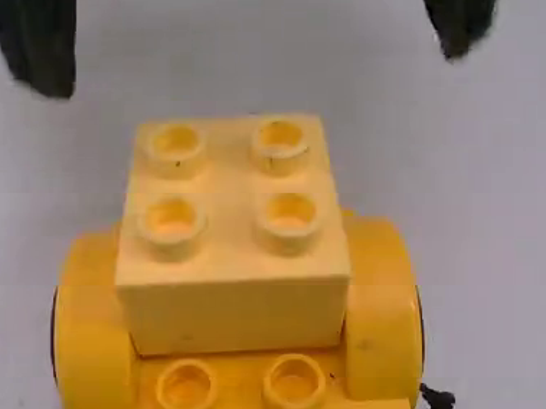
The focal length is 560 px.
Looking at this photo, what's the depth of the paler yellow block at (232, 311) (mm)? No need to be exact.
77 mm
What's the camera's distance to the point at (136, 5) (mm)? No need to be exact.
193 mm
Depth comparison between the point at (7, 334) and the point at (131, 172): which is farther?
the point at (7, 334)
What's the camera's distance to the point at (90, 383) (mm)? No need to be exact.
80 mm
